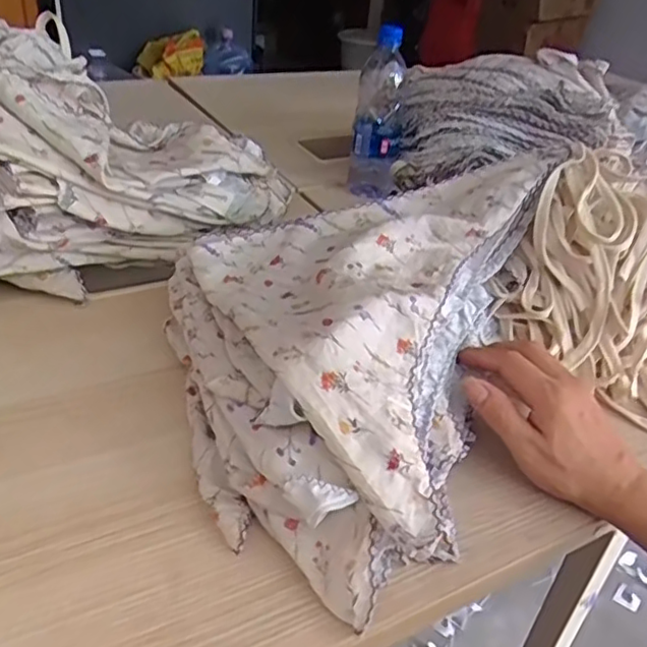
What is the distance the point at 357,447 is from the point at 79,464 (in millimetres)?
208

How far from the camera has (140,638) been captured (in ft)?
1.178

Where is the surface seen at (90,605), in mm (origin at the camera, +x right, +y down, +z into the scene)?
(-134, 162, 371)

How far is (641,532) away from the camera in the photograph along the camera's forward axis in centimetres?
43.7

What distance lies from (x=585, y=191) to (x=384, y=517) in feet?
1.160

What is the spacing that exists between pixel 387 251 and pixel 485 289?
0.345ft

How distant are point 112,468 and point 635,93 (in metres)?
1.194

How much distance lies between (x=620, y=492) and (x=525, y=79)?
54.9 centimetres

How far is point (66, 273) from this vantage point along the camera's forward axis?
2.039ft

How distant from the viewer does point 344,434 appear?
0.395 m

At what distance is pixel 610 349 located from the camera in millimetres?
577

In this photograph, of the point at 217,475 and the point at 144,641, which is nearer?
the point at 144,641

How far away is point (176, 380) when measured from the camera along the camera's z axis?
53.4cm

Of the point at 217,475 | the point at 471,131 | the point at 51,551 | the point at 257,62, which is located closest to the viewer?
the point at 51,551

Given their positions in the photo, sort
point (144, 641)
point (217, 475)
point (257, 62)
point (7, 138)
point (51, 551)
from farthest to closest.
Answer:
1. point (257, 62)
2. point (7, 138)
3. point (217, 475)
4. point (51, 551)
5. point (144, 641)

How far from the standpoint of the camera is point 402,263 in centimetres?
55.5

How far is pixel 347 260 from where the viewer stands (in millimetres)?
521

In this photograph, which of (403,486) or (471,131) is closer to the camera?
(403,486)

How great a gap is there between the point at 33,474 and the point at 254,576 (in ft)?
0.577

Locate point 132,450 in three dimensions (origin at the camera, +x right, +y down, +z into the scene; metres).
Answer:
(-0.140, 0.093, 0.475)

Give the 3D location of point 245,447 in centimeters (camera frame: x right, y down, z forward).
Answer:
(-5.1, 8.1, 42.3)

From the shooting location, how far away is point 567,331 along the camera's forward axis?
22.94 inches

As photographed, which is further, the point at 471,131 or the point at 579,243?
the point at 471,131
